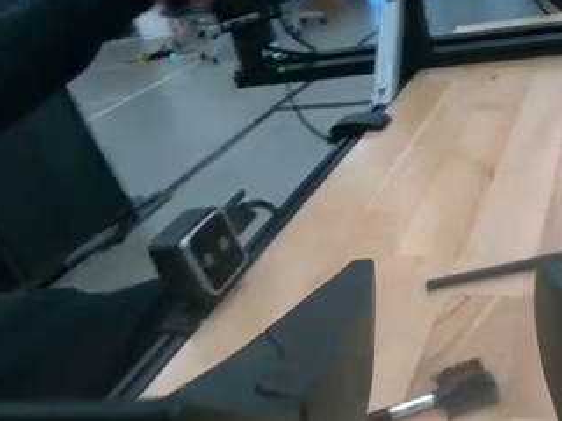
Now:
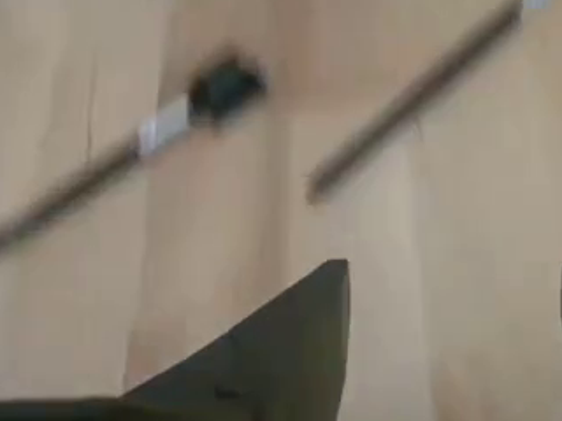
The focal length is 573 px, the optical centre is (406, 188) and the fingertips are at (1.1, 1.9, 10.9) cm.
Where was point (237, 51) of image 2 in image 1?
[480, 359]
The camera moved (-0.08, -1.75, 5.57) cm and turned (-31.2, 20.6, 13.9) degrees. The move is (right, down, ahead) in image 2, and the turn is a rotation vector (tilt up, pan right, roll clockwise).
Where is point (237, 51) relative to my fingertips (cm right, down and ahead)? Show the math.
Same point in image 1: (480, 359)
Lens distortion: small
Corrected for the turn = (480, 359) rotated by (31.2, -20.6, -13.9) degrees = (268, 42)
Parallax in x = 268 - 237 = 31 px
Pixels from centre = 268 - 406 = -138 px
Depth = (focal length · move right - pixels from centre · move ahead) / parallax = (573 · (-0.08) - (-138) · 5.57) / 31 = (-45.84 - (-768.66)) / 31 = 722.82 / 31 = 23.3 cm
Right of the camera = (x - centre x) · depth / focal length = (237 - 406) · 23.3 / 573 = -6.9 cm
Down from the camera = (y - centre y) · depth / focal length = (51 - 188) · 23.3 / 573 = -5.6 cm
From the fingertips = (right, down, depth) - fingertips = (-6.9, -5.6, 23.3) - (1.1, 1.9, 10.9) = (-8.0, -7.5, 12.4) cm
Is that point where the fingertips would close? no
